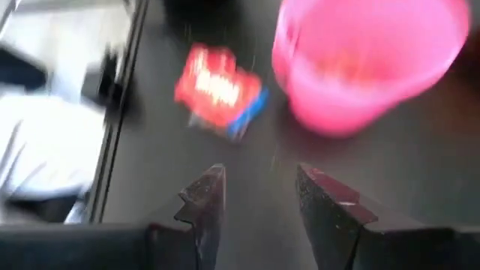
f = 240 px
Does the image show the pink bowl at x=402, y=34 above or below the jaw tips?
The pink bowl at x=402, y=34 appears above the jaw tips in the image.

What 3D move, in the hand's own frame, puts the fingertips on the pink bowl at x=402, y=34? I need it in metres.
Approximately 0.154 m right, 0.064 m up and 0.169 m forward.

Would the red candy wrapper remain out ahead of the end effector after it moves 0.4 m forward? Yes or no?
No.

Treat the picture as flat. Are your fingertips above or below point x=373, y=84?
The fingertips appear below point x=373, y=84 in the picture.

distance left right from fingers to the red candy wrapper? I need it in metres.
0.036 m left.

